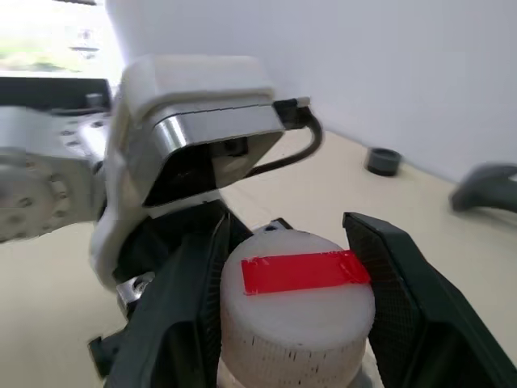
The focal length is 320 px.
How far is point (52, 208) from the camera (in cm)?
17.5
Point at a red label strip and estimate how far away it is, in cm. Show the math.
Location: (271, 274)
Endpoints: (243, 277), (362, 265)
Size in the image = sqrt((362 - 243)^2 + (277 - 265)^2) = 120 px
Physical size: about 3.0 cm
Depth = focal length * physical size / size in the image = 320 * 3.0 / 120 = 8.0 cm
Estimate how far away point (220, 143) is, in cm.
9.6
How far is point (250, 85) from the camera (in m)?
0.096
